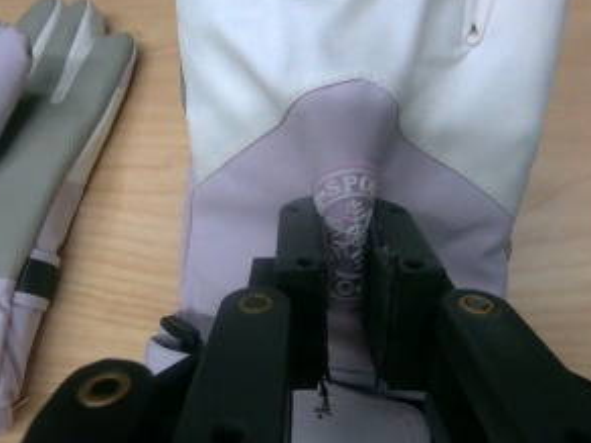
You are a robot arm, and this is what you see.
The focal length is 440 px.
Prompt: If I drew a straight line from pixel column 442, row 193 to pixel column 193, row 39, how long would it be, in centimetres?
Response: 8 centimetres

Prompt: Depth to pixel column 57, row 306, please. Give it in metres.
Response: 0.21 metres

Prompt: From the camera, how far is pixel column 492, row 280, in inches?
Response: 5 inches

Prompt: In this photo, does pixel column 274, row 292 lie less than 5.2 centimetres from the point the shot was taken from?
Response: No

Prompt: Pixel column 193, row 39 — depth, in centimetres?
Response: 13 centimetres

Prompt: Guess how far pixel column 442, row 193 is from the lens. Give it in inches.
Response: 4 inches

